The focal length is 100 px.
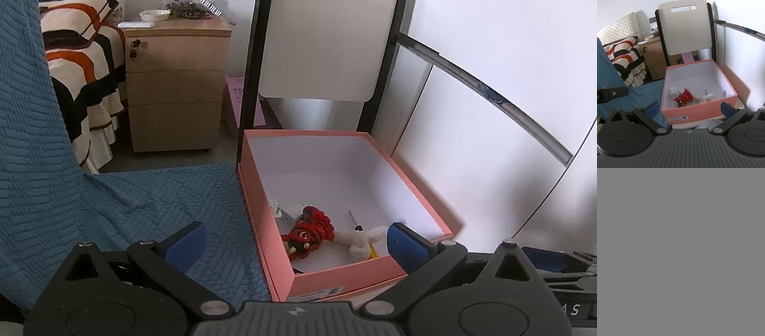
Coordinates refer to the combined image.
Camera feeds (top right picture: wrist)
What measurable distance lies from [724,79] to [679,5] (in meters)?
0.485

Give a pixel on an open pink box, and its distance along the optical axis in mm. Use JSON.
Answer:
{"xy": [699, 108], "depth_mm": 339}

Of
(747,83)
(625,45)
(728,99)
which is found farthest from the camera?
(625,45)

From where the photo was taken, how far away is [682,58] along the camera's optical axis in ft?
4.600

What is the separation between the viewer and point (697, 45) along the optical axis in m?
0.555

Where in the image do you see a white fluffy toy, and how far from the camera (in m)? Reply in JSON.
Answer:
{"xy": [704, 98], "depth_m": 0.433}

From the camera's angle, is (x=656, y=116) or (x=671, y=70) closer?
(x=656, y=116)

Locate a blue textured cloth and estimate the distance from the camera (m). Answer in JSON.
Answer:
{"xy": [639, 95], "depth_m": 0.618}

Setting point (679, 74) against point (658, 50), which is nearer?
point (679, 74)

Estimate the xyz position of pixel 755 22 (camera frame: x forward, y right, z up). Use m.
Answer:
(0.197, 0.247, 0.210)

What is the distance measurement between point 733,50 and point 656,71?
1.053 m

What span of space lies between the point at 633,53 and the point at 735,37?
3.431 ft

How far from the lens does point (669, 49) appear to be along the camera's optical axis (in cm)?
55.5

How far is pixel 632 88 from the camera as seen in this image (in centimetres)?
69.8

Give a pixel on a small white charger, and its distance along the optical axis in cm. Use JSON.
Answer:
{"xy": [673, 90], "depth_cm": 51.0}

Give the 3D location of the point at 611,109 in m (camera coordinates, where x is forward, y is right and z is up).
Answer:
(0.456, -0.436, -0.157)

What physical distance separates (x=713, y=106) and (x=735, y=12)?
0.417 meters

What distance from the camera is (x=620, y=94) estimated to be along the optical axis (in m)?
0.151

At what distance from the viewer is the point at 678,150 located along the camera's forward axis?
0.042 m

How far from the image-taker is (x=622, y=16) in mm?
1005

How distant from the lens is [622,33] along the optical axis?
109.4cm
